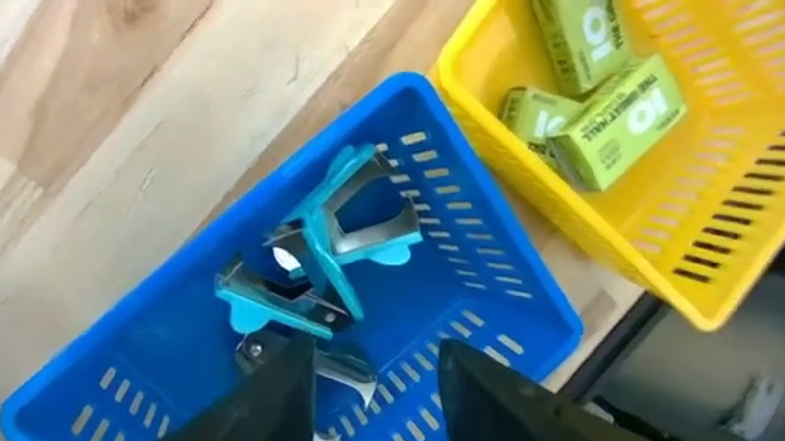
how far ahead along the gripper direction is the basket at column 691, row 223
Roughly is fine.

Approx. 12 cm

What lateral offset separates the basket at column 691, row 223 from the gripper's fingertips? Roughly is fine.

Right 15 cm

